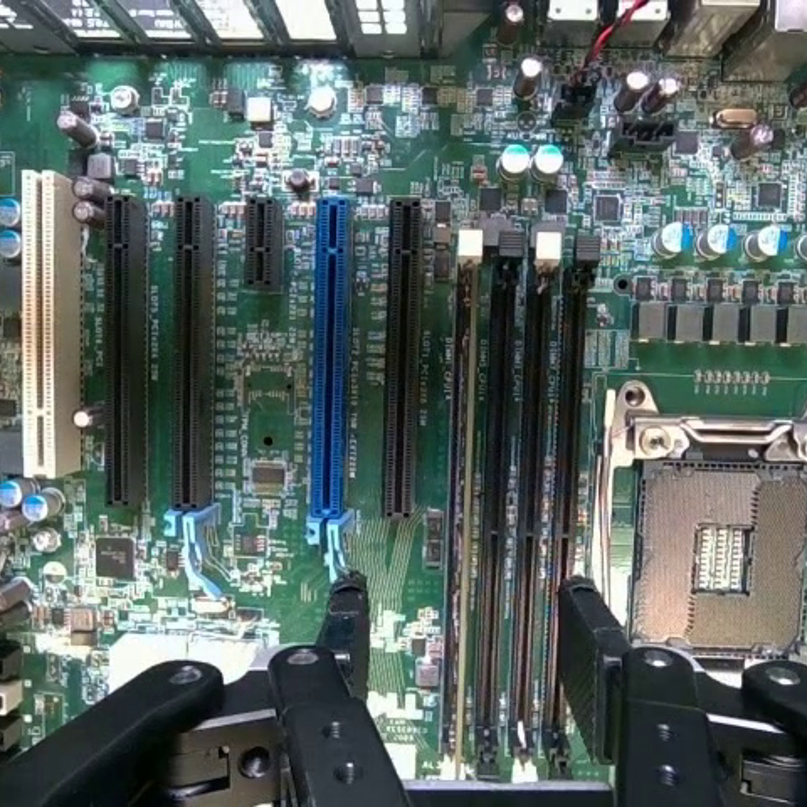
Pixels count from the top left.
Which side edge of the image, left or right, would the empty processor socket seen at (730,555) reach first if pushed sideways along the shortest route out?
right

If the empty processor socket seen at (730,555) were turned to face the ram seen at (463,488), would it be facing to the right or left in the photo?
left

